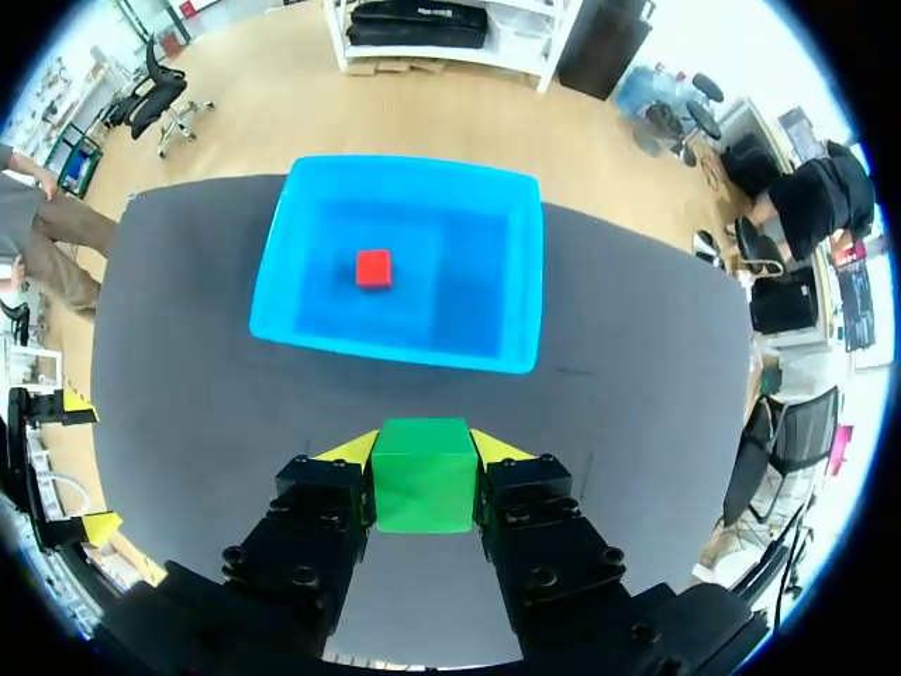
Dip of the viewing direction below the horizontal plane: 83 deg
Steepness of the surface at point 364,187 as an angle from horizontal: 85 deg
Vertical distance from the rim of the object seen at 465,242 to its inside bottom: 7 cm
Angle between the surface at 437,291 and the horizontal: 1 deg
